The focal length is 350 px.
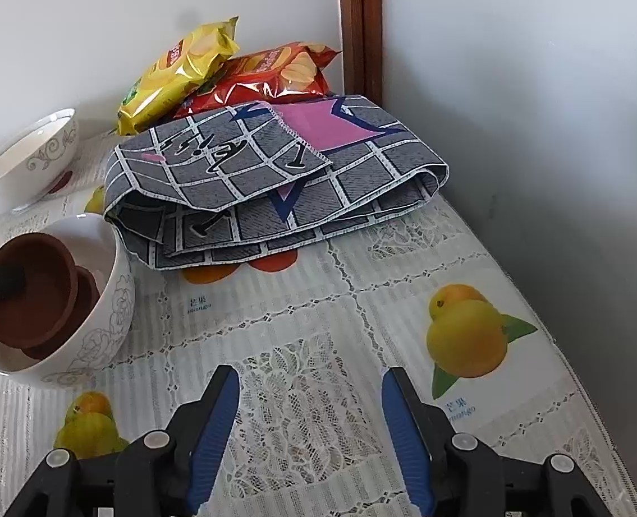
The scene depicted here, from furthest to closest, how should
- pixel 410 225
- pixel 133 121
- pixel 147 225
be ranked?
1. pixel 133 121
2. pixel 410 225
3. pixel 147 225

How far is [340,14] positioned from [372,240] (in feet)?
1.51

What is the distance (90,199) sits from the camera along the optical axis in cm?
31.1

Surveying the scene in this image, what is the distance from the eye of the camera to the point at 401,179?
224 millimetres

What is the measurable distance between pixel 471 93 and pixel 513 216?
0.15 metres

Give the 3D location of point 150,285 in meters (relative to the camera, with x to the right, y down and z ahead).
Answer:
(-0.121, 0.018, 0.229)

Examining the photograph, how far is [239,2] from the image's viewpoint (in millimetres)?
416

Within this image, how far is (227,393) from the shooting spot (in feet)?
0.33

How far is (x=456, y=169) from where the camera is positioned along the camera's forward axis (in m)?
0.43

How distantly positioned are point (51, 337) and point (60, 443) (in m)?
0.07

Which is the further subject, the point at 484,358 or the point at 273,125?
the point at 273,125

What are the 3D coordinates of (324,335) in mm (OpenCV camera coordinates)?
(4, 45, 198)

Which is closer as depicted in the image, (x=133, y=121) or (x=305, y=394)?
(x=305, y=394)

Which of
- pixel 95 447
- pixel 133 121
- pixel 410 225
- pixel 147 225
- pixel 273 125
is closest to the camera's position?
pixel 95 447

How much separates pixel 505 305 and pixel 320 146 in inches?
7.44

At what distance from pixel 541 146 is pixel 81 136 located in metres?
0.64

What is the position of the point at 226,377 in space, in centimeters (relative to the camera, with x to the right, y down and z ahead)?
(-3.0, 3.8, 10.4)

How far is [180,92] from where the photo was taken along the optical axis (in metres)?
0.35

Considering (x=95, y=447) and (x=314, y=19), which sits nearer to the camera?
(x=95, y=447)

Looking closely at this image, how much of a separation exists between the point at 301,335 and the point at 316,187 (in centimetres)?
11.3

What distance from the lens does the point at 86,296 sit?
17.3 centimetres

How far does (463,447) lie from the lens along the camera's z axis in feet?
0.23

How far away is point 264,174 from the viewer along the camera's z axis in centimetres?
26.1
